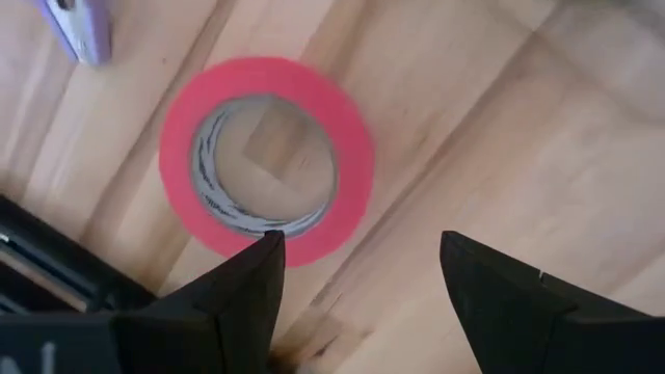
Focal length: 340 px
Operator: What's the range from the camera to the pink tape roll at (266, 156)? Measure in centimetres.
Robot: 21.0 centimetres
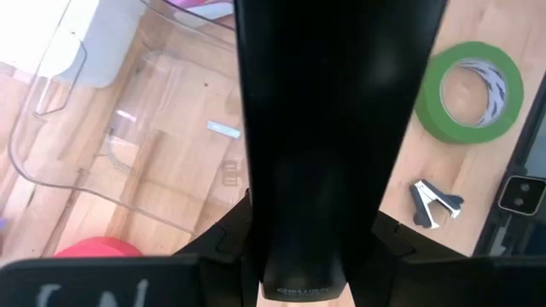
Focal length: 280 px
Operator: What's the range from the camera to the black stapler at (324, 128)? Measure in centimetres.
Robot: 5.5 centimetres
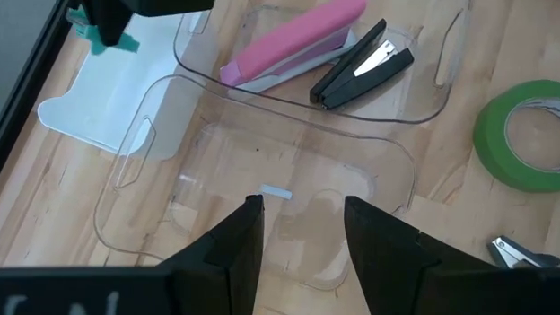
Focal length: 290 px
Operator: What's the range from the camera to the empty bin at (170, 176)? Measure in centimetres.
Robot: 37.2 centimetres
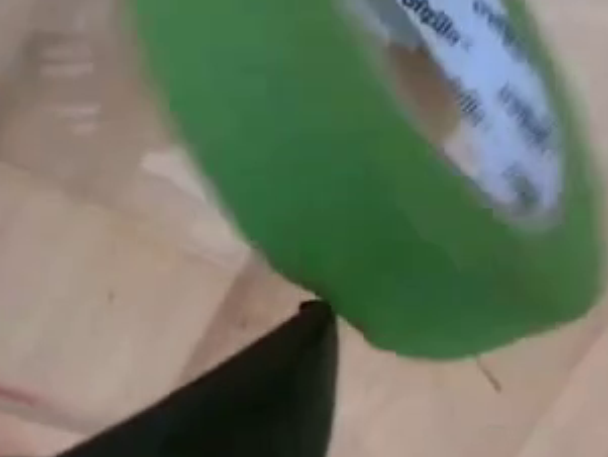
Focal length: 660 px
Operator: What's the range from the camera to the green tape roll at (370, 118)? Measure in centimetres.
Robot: 9.2 centimetres
